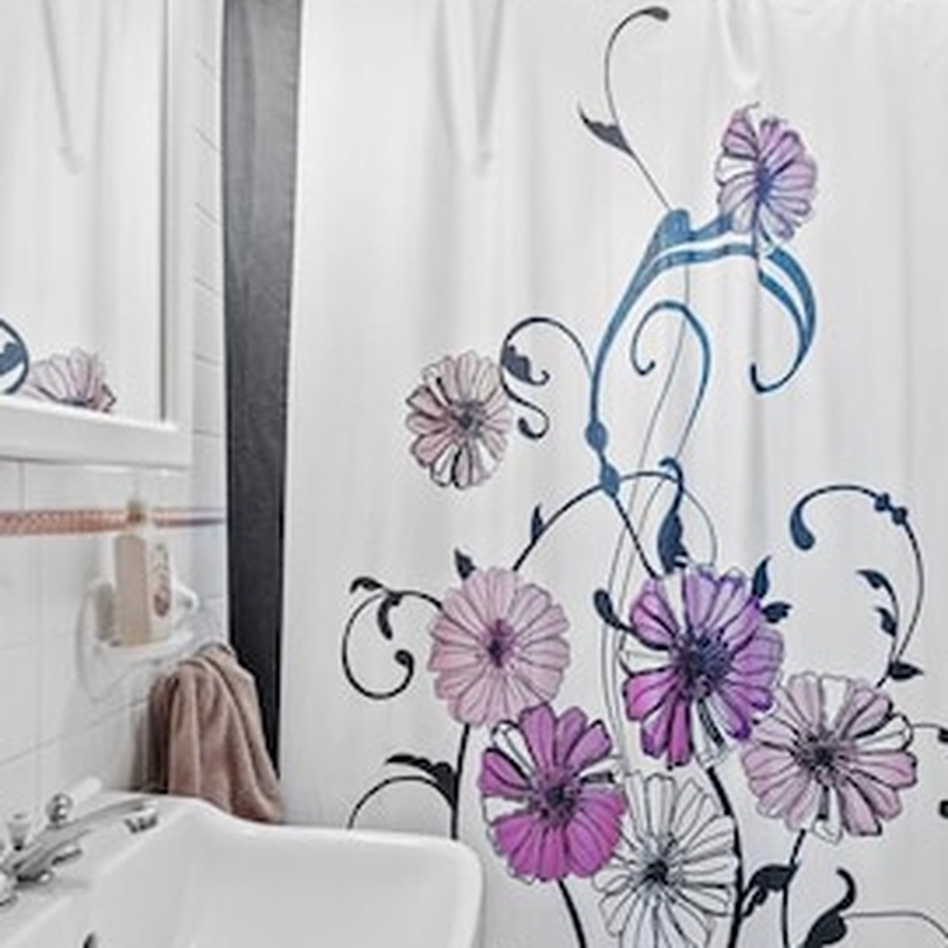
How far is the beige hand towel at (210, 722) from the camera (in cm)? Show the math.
Edge pixels: (222, 643), (222, 811)
True size ~ 22.0 cm
Apparent size = 811 - 643 = 168 px
Focal length ~ 1180 px
Distance from the camera = focal length * true size / apparent size = 1180 * 22.0 / 168 = 154.5 cm
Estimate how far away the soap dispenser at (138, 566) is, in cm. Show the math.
Edge pixels: (142, 501), (141, 647)
True size ~ 16.7 cm
Apparent size = sqrt((142 - 141)**2 + (647 - 501)**2) = 146 px
Distance from the camera = focal length * true size / apparent size = 1180 * 16.7 / 146 = 135.0 cm
